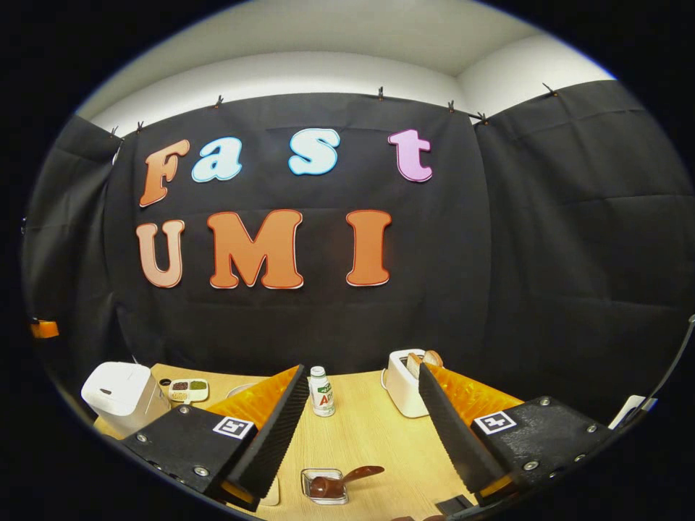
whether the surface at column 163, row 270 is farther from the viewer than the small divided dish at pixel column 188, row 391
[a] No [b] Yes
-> [b] Yes
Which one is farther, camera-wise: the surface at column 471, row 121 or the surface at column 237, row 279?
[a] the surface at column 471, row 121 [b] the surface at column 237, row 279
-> [a] the surface at column 471, row 121
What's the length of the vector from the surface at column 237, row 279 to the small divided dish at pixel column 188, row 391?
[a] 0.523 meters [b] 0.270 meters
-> [a] 0.523 meters
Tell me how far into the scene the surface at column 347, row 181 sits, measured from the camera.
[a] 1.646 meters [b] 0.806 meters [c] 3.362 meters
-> [b] 0.806 meters
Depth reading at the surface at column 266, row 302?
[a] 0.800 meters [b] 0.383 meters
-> [a] 0.800 meters
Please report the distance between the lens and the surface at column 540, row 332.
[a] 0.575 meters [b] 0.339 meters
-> [a] 0.575 meters
